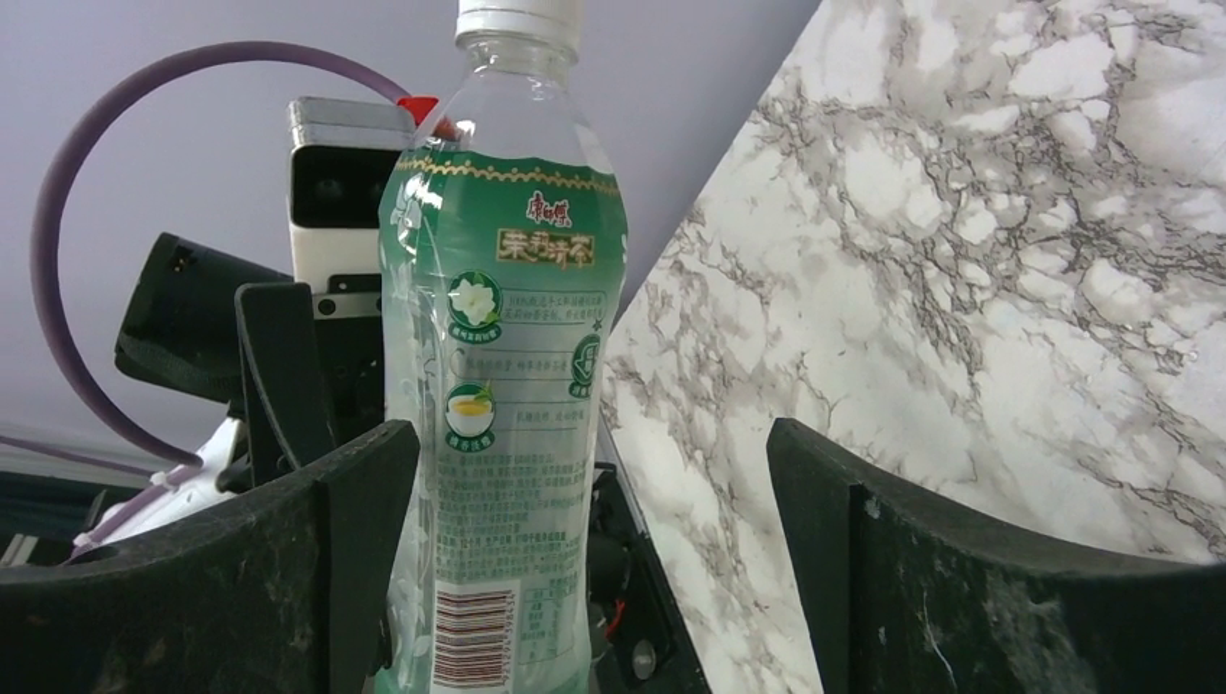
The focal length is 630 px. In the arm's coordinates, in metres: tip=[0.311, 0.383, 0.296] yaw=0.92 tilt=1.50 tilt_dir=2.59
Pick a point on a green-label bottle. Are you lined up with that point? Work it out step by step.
Green-label bottle: at (499, 213)
Going straight down, the gripper lands at: (1096, 574)
Gap right in the picture: about 0.022 m, after correcting for the viewing angle (in raw pixels, the point is left of the landing spot)
Gap up in the picture: about 0.032 m
Picture right, in the arm's axes = (cos(yaw), sin(yaw)) = (cos(0.92), sin(0.92)) = (0.606, 0.796)
Picture up, in the arm's axes = (-sin(yaw), cos(yaw)) = (-0.796, 0.606)
Move = gap right * picture right + gap up * picture up = 0.022 * (0.606, 0.796) + 0.032 * (-0.796, 0.606) = (-0.012, 0.037) m
Goal = tip + move = (0.311, 0.383) + (-0.012, 0.037) = (0.299, 0.420) m
Distance to move = sqrt((-0.012)^2 + 0.037^2) = 0.039 m
Lined up (within 0.02 m)? 0.039 >= 0.02, so no
